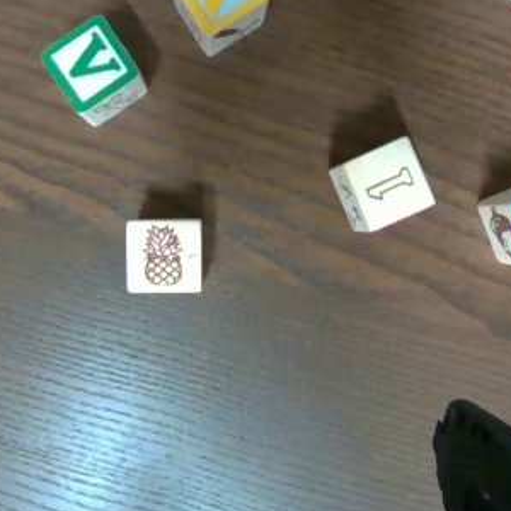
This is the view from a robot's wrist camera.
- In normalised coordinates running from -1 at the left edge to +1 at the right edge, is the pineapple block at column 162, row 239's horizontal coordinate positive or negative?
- negative
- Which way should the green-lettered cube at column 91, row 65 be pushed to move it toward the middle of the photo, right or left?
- right
